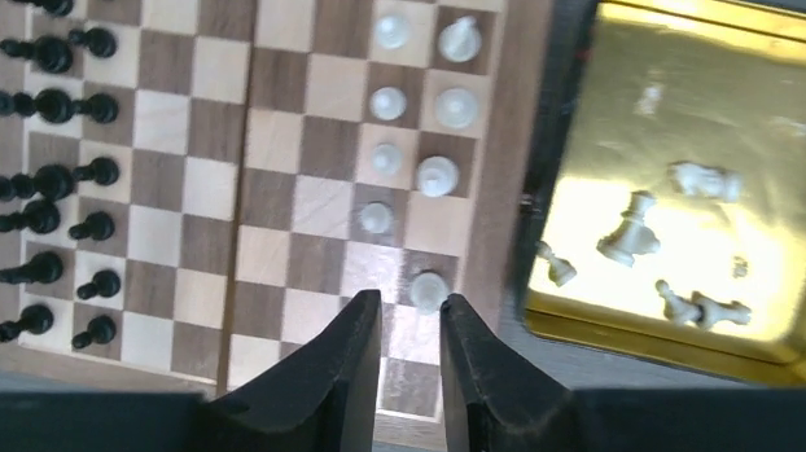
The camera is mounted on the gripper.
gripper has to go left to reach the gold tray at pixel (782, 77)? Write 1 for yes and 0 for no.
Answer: 0
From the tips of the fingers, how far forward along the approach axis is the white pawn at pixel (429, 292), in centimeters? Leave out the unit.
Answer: 8.3
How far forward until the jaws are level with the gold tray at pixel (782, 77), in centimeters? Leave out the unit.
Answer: 16.3
